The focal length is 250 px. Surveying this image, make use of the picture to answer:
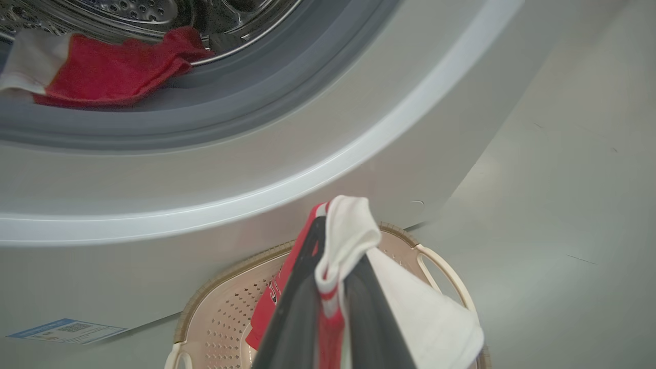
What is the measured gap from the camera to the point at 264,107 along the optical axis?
187mm

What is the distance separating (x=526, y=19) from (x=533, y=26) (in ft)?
0.04

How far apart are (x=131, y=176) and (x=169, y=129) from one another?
0.164 feet

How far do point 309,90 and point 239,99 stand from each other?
0.05 meters

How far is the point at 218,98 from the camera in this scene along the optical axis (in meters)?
0.17

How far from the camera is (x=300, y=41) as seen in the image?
6.22 inches

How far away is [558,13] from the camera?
169 millimetres

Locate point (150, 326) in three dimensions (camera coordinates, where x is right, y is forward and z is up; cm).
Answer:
(-23.0, 31.8, -16.8)

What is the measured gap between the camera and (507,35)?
0.17 m

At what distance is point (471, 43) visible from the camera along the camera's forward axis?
17.5 cm

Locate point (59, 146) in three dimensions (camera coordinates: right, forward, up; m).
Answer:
(-0.176, 0.156, 0.033)

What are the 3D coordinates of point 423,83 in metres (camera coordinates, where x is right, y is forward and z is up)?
(0.076, 0.200, 0.091)

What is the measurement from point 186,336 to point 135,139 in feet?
0.62

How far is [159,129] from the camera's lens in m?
0.17

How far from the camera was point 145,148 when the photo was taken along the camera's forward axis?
0.586ft

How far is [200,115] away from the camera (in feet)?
0.57
